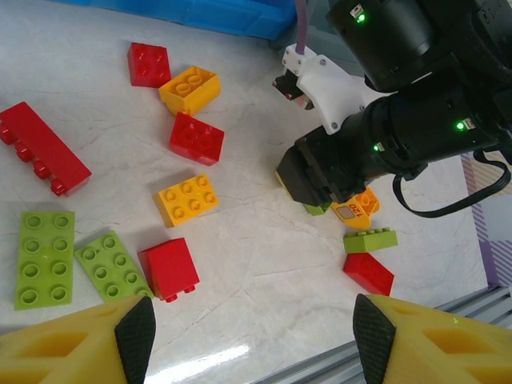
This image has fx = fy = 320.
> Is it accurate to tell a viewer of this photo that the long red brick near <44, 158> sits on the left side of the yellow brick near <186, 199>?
yes
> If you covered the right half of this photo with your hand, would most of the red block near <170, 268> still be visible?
yes
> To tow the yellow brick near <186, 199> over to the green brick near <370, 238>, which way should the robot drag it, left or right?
right
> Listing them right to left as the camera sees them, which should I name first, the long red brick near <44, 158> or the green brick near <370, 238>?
the green brick
